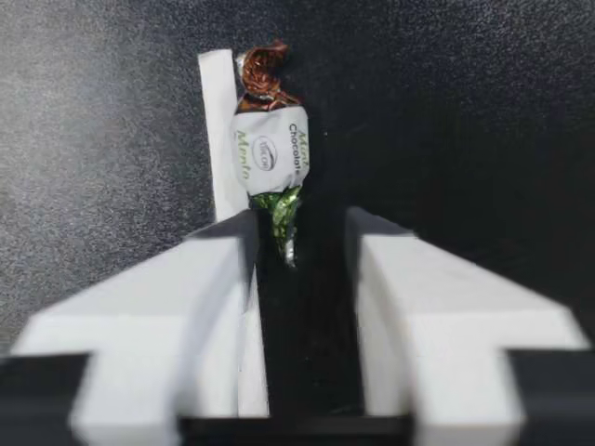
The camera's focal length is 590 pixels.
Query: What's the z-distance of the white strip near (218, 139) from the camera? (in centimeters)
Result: 15.5 centimeters
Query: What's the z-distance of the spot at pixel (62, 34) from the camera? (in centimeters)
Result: 15.4 centimeters
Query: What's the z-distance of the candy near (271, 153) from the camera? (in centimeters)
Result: 14.5 centimeters
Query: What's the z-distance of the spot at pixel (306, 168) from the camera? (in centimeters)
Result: 14.8 centimeters
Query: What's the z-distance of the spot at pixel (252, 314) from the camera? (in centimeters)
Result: 16.1 centimeters
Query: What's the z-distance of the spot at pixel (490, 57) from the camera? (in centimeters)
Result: 15.2 centimeters
